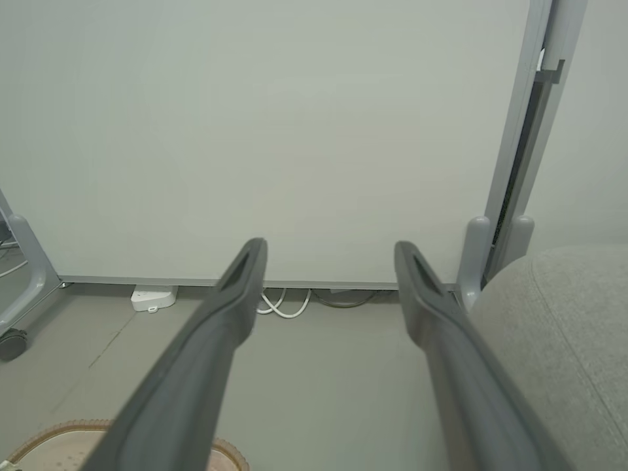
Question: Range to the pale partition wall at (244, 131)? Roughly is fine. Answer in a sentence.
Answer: The camera sees the pale partition wall at (244, 131) at a depth of 21 in.

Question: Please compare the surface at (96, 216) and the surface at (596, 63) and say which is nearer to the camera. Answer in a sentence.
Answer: Checking the surface at (96, 216) against the surface at (596, 63), the one with less depth is the surface at (596, 63).

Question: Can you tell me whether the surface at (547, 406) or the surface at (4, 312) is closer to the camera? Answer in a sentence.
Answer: Comparing the surface at (547, 406) and the surface at (4, 312), the smaller distance from the camera belongs to the surface at (547, 406).

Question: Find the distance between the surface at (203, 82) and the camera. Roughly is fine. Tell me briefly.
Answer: The surface at (203, 82) is at a depth of 20 in.

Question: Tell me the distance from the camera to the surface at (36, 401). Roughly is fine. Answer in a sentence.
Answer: Looking through the camera, the surface at (36, 401) is about 23 in away.

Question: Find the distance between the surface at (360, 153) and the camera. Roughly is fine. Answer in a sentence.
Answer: Relative to the camera, the surface at (360, 153) sits at a depth of 21 in.

